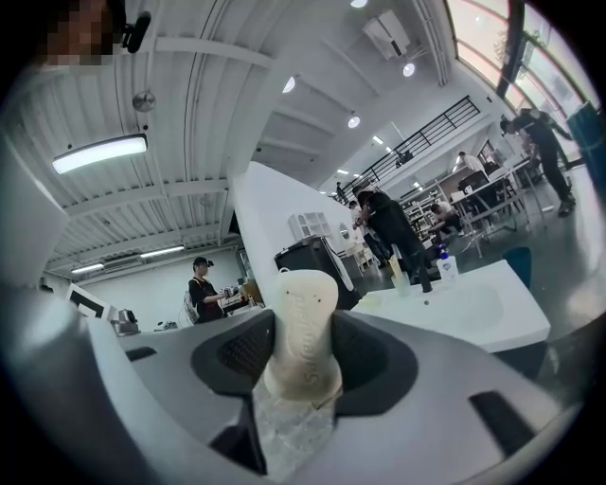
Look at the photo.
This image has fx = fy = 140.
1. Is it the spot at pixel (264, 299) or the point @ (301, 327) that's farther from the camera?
I'd go with the spot at pixel (264, 299).
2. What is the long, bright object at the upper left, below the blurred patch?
A ceiling light
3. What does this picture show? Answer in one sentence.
A wide-angle gripper camera view shows a pale, rounded object between two dark fingers, with several people working in a large white-ceilinged room behind it.
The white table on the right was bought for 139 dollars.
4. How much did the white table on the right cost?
139 dollars
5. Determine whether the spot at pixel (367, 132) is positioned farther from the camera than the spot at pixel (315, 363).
Yes.
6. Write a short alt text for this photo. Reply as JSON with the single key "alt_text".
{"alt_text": "Fisheye view from a gripper holding a pale object in a bright workshop with people working at tables"}
